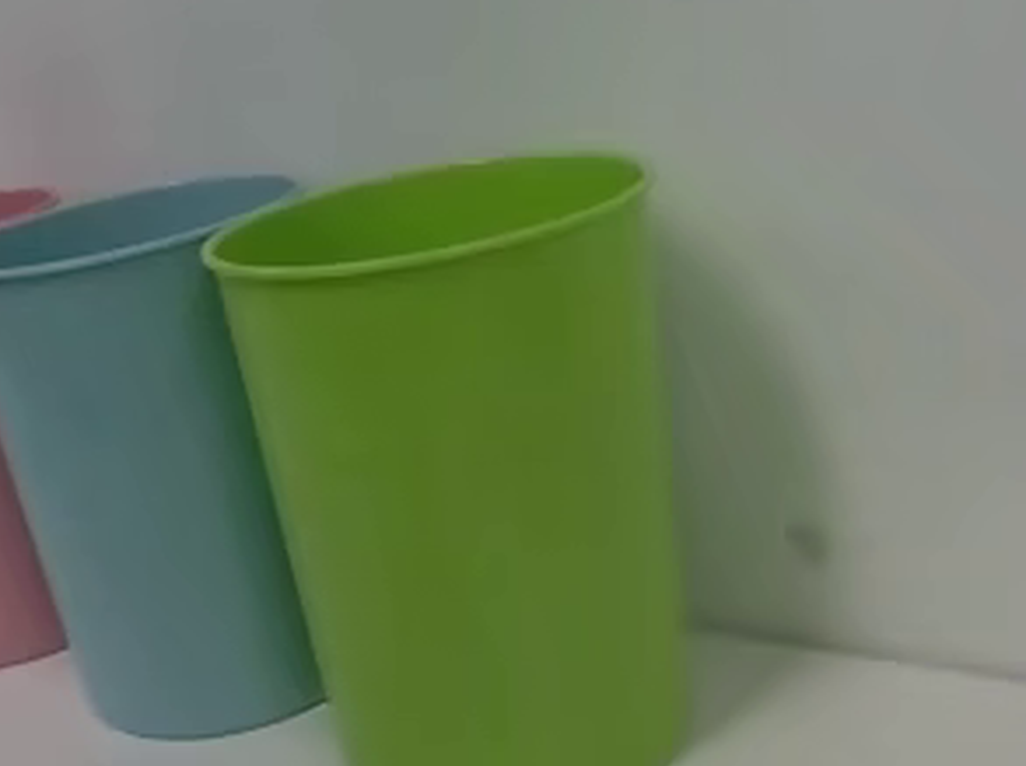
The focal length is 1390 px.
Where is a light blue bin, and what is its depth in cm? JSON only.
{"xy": [110, 376], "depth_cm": 54.8}
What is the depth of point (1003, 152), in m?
0.47
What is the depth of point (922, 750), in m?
0.52
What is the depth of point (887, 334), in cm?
52.3
